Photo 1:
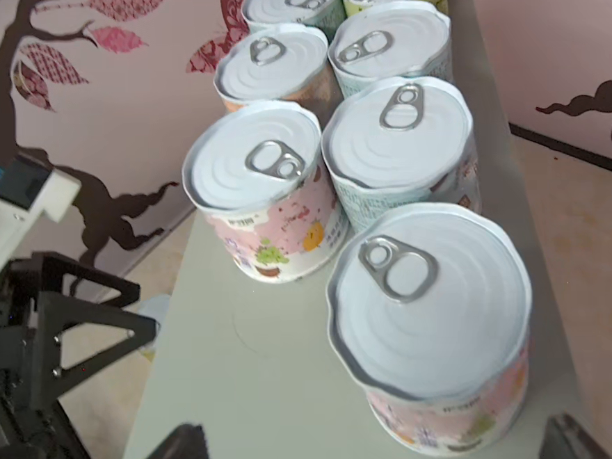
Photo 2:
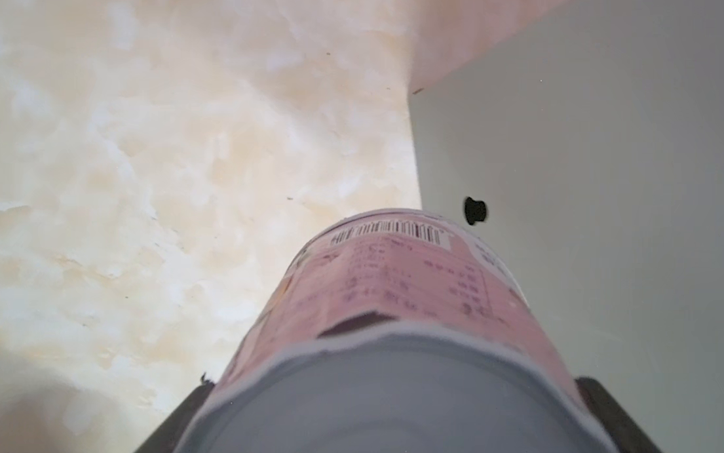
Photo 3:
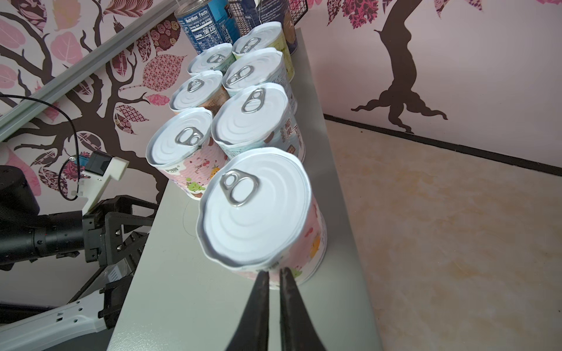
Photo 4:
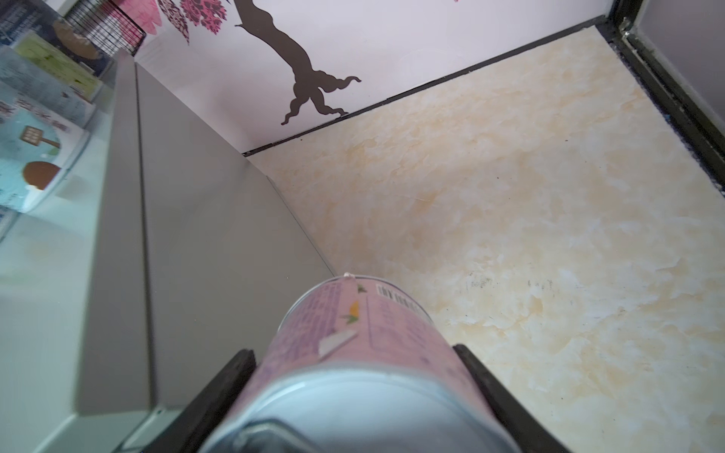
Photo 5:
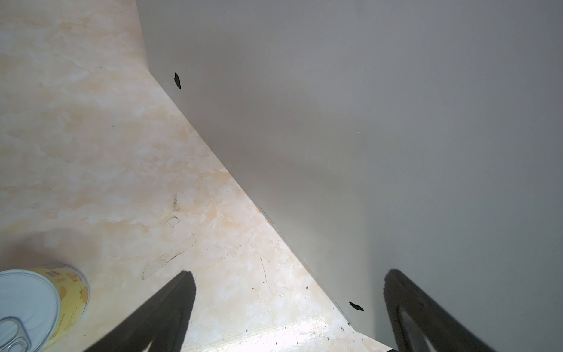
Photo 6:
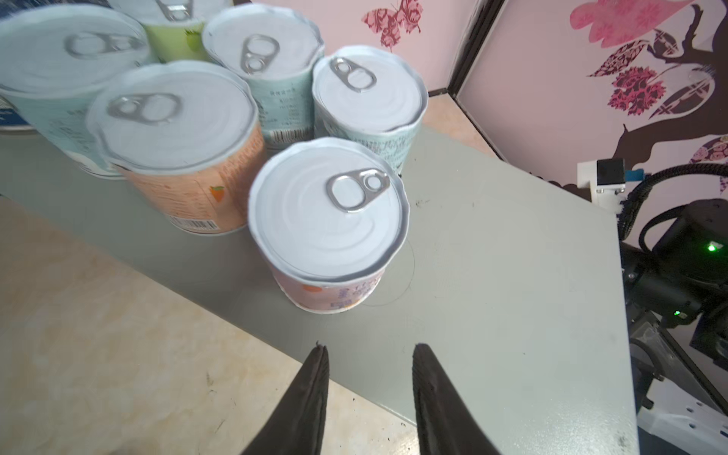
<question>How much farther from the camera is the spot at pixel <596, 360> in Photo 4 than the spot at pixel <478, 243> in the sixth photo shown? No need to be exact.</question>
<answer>8 cm</answer>
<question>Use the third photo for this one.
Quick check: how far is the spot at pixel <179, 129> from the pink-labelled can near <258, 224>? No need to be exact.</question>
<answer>15 cm</answer>
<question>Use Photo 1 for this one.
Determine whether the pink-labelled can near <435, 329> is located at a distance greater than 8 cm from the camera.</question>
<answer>Yes</answer>
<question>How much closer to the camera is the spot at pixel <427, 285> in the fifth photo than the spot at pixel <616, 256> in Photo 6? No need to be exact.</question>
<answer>5 cm</answer>
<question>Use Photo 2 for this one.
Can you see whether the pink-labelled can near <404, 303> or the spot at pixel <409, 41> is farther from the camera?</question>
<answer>The spot at pixel <409, 41></answer>
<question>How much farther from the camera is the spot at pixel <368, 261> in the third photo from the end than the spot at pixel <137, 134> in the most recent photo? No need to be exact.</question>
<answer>32 cm</answer>
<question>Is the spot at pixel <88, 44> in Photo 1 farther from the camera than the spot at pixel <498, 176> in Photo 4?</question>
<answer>Yes</answer>
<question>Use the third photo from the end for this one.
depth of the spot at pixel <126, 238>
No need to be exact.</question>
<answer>12 cm</answer>
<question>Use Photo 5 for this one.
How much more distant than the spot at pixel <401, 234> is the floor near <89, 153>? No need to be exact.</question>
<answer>11 cm</answer>
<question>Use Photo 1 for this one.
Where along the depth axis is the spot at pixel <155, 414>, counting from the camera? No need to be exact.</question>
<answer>25 cm</answer>
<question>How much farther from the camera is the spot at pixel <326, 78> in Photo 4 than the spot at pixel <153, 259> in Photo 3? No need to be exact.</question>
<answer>42 cm</answer>
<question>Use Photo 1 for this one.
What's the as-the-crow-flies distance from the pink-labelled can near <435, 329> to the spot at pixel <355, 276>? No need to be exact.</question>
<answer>4 cm</answer>
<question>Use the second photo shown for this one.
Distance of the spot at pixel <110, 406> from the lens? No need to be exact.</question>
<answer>25 cm</answer>
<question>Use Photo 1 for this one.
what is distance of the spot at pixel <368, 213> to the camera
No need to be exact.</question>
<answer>22 cm</answer>
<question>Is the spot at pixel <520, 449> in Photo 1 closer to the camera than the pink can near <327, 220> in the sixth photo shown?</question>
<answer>No</answer>
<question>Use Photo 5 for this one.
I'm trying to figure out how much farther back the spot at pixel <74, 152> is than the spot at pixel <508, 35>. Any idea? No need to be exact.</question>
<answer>20 cm</answer>
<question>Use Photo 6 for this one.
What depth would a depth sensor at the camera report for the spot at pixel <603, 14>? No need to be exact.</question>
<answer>51 cm</answer>
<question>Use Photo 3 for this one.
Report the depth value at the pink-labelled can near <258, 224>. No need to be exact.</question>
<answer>11 cm</answer>
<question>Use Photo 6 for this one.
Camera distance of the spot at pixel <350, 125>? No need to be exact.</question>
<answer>14 cm</answer>
